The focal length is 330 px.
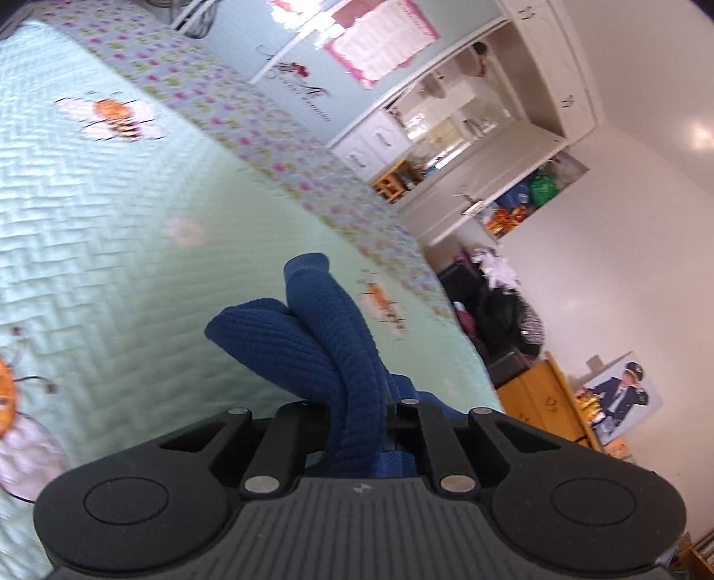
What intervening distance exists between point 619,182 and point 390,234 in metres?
2.141

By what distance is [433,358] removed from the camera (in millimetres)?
708

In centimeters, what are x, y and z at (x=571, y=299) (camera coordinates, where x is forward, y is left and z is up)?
(188.9, -138.7, 4.6)

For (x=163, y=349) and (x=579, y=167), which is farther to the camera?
(x=579, y=167)

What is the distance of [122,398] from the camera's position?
6.66 inches

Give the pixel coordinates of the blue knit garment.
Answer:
(339, 339)

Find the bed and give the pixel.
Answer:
(112, 214)

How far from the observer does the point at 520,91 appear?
2.282 metres

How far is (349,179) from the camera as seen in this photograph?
1.218 m

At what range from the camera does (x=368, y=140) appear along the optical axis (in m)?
2.093

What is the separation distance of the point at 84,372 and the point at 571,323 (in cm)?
226.6

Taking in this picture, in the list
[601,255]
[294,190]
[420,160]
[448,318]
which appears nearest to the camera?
[294,190]

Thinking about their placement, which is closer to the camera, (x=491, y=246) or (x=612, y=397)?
(x=612, y=397)

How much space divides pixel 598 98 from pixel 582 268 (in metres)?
1.636

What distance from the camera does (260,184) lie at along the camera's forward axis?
54.6 centimetres

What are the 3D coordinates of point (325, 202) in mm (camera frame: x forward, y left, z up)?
(790, 90, 256)

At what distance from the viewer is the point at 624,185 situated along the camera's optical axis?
182.9 centimetres

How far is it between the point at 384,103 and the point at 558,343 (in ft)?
6.317

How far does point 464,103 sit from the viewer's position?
3918 mm
